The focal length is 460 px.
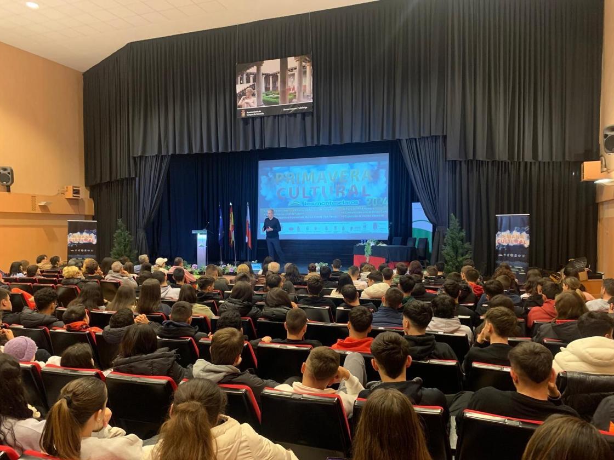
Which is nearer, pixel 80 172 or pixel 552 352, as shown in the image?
pixel 552 352

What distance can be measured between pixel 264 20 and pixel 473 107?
530 centimetres

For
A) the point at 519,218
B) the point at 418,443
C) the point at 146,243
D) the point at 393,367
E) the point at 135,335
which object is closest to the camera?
the point at 418,443

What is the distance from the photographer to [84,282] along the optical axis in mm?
6063

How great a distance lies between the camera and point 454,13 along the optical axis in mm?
9328

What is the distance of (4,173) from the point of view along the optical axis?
37.9 ft

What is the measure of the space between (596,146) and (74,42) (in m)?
12.3

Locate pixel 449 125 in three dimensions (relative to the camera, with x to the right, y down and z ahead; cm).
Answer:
(289, -212, 928)

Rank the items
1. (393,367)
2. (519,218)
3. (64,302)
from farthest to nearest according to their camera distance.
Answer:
(519,218), (64,302), (393,367)

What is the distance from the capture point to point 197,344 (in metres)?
3.59

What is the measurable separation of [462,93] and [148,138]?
25.9ft

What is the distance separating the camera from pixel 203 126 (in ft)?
37.8

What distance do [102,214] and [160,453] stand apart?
44.9ft

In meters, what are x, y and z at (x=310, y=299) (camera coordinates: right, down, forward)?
(0.04, 0.82, 5.41)

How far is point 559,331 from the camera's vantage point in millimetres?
3465

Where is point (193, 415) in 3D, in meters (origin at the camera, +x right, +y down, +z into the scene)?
(-0.37, 0.60, 1.47)

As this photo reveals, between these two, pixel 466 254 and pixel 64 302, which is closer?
pixel 64 302

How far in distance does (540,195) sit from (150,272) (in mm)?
7425

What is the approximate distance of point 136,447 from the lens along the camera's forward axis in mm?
1871

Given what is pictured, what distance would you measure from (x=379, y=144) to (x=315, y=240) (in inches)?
134

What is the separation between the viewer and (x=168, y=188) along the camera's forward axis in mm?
14196

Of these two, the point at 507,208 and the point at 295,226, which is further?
the point at 295,226

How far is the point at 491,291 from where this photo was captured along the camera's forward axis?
482cm
